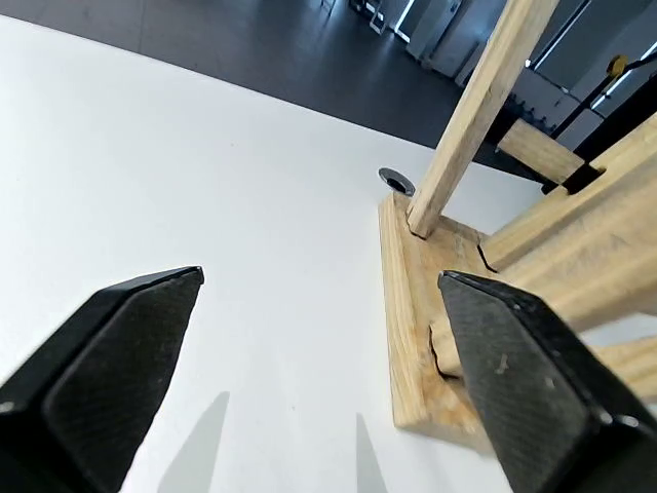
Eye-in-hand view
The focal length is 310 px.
[request] Quick check: how far is the spot at pixel (x=504, y=447) from the spot at pixel (x=123, y=179), in centimetres? Leave out the unit.
[reply] 25.1
[request] From the spot at pixel (x=171, y=249), how far is the spot at pixel (x=194, y=242), in centimetres? Leave out the unit.
[reply] 1.5
[request] What's the range from the camera to the spot at pixel (x=293, y=258), in centimetres? Leave out the unit.
[reply] 23.5
[request] Identify whichever of the spot at pixel (x=504, y=447) and the spot at pixel (x=279, y=290) lies farther from the camera.
[reply] spot at pixel (x=279, y=290)
[request] what is distance of the spot at pixel (x=171, y=249) to the camera
Use centimetres. Leave out the unit.
[reply] 19.4
